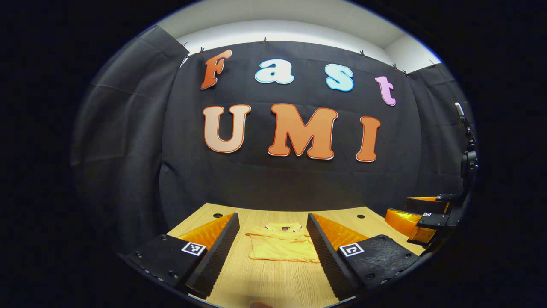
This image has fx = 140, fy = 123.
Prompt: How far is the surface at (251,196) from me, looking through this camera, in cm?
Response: 58.2 cm.

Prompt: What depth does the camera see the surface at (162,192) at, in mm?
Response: It's 567 mm away.

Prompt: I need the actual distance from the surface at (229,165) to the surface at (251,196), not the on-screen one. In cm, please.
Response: Straight line: 18.2 cm.

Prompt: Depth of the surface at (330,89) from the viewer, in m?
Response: That's 0.500 m.

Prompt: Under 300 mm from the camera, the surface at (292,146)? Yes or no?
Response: No.

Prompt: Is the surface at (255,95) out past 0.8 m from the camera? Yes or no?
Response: No.

